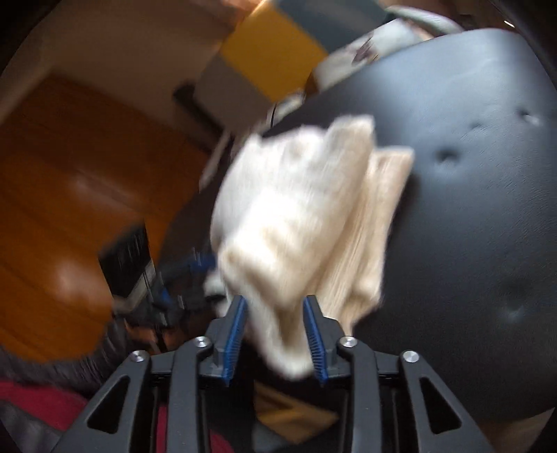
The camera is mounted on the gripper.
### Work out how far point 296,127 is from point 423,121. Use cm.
33.1

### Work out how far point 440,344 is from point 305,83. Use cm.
114.7

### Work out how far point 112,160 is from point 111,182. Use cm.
17.6

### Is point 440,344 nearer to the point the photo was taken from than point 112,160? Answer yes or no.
yes

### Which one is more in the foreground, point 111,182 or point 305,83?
point 305,83

